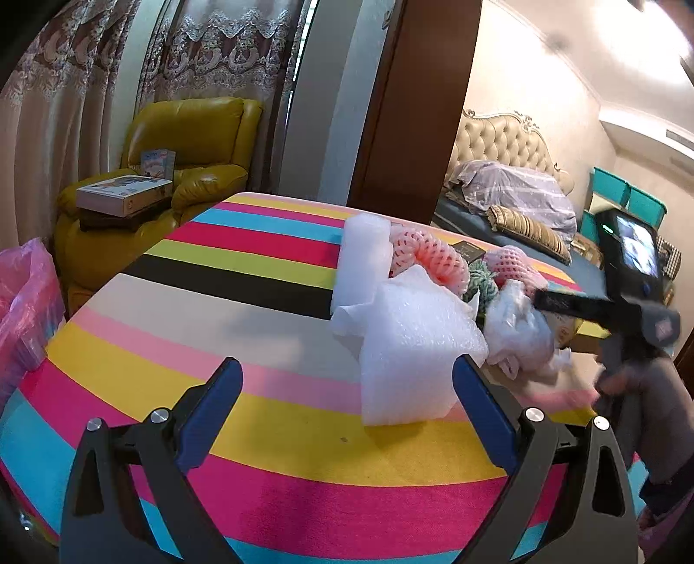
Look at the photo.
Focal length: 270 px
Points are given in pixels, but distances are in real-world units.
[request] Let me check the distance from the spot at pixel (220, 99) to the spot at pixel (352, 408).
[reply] 1.649 m
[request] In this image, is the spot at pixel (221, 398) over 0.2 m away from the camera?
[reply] no
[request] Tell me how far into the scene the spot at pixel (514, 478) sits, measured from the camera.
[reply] 0.043 m
